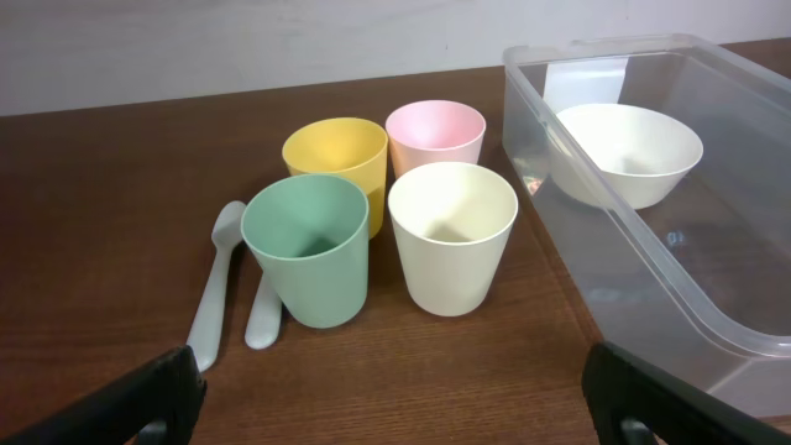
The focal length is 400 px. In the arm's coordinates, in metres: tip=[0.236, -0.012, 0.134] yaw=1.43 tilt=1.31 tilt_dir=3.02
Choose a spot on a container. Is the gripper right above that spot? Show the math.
Container: pixel (714, 284)
Going straight down, the gripper lands: below the image
Gap right in the image ≈ 0.219 m
Gap up in the image ≈ 0.135 m
Image right, in the arm's axes = (cos(yaw), sin(yaw)) = (cos(1.43), sin(1.43)) = (0.140, 0.990)
Image up, in the arm's axes = (-sin(yaw), cos(yaw)) = (-0.990, 0.140)
Move = gap right · image right + gap up · image up = 0.219 · (0.140, 0.990) + 0.135 · (-0.990, 0.140) = (-0.103, 0.236) m
New position = tip + move = (0.236, -0.012) + (-0.103, 0.236) = (0.133, 0.224) m
Length of the move = √((-0.103)² + 0.236²) = 0.257 m
Lined up (within 0.02 m)? 0.257 ≥ 0.02, so no
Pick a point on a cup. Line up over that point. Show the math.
Cup: pixel (451, 202)
Going straight down, the gripper lands: below the image
Gap right in the image ≈ 0.034 m
Gap up in the image ≈ 0.169 m
Image right, in the arm's axes = (cos(yaw), sin(yaw)) = (cos(1.43), sin(1.43)) = (0.140, 0.990)
Image up, in the arm's axes = (-sin(yaw), cos(yaw)) = (-0.990, 0.140)
Move = gap right · image right + gap up · image up = 0.034 · (0.140, 0.990) + 0.169 · (-0.990, 0.140) = (-0.163, 0.057) m
New position = tip + move = (0.236, -0.012) + (-0.163, 0.057) = (0.073, 0.045) m
Length of the move = √((-0.163)² + 0.057²) = 0.173 m
Already lined up (within 0.02 m)? 0.173 ≥ 0.02, so no
